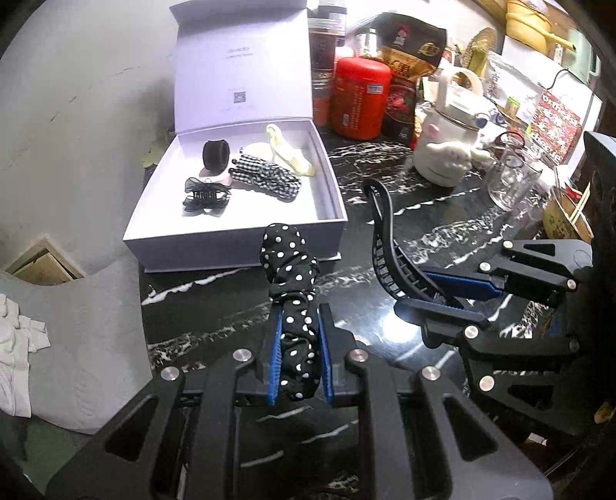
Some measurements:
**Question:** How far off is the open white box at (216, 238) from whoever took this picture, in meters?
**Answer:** About 0.202 meters.

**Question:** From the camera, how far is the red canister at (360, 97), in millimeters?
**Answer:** About 334 millimeters.

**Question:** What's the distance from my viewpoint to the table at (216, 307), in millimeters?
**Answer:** About 213 millimeters.

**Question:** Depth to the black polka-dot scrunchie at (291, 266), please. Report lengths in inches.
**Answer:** About 4.8 inches.

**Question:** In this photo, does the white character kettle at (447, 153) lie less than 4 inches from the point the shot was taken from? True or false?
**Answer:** False.

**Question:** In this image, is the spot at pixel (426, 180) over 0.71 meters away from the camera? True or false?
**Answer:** False.

